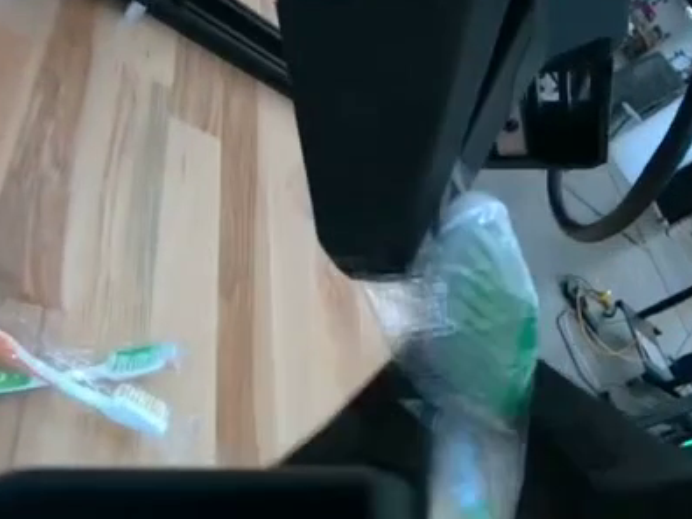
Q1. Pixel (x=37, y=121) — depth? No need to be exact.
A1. 36 centimetres

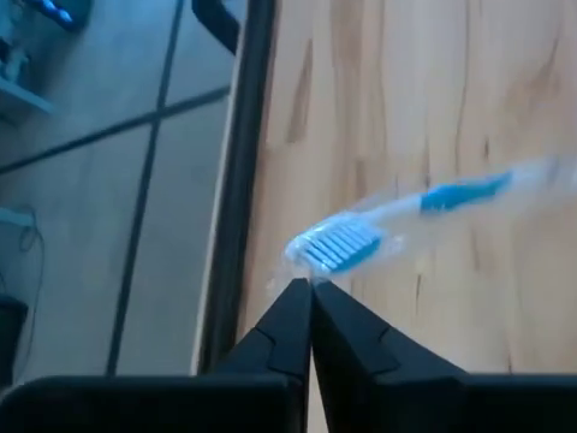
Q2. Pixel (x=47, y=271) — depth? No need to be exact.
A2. 227 centimetres

